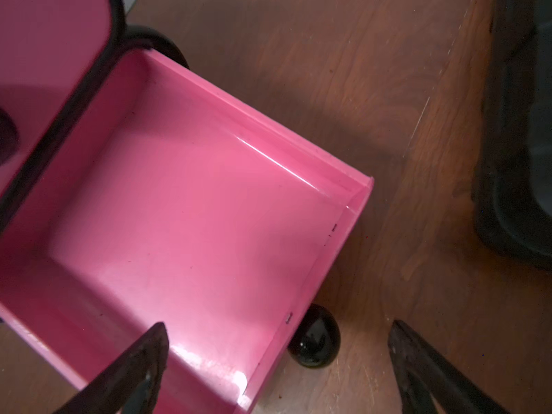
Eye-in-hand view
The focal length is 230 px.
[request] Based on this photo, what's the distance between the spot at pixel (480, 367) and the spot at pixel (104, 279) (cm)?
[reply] 24.8
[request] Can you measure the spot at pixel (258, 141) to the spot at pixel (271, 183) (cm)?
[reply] 3.0
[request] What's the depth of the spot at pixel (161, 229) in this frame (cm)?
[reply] 17.4
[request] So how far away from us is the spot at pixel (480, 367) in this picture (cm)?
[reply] 13.0
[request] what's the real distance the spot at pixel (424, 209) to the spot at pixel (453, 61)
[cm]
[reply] 12.1
